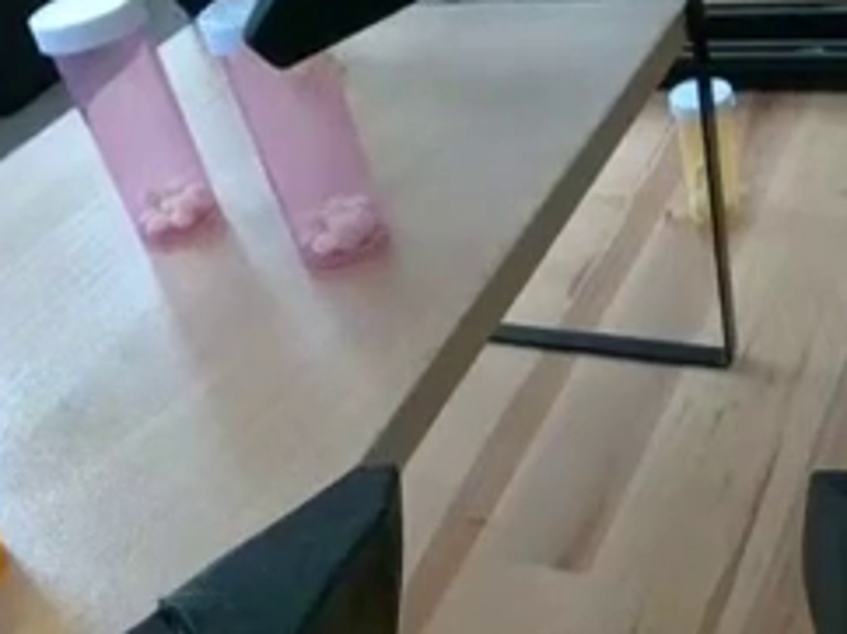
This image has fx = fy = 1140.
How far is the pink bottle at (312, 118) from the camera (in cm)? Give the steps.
True span ≈ 2.2 cm
Edge pixels: (258, 143), (347, 103)
Apparent span = √((347 − 258)² + (143 − 103)²) = 98 px
Depth = focal length × true span / apparent span = 1140 × 2.2 / 98 = 25.6 cm
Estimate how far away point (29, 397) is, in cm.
25.0
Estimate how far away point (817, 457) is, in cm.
39.1
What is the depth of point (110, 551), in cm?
20.5
